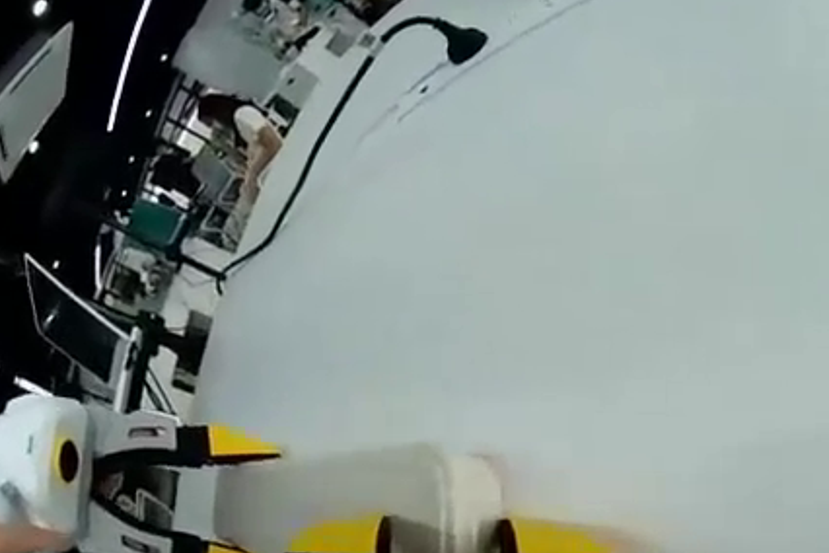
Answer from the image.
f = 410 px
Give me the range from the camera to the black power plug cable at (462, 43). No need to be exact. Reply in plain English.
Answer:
28 centimeters or so.
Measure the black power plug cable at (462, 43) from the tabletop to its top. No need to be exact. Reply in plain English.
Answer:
It's 3 centimeters tall.
